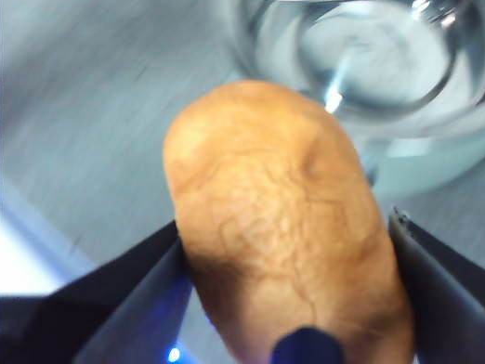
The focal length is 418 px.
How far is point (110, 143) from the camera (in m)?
0.381
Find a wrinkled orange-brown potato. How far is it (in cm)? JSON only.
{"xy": [286, 243], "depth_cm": 8.7}
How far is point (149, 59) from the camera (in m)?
0.406
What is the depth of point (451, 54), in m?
0.354
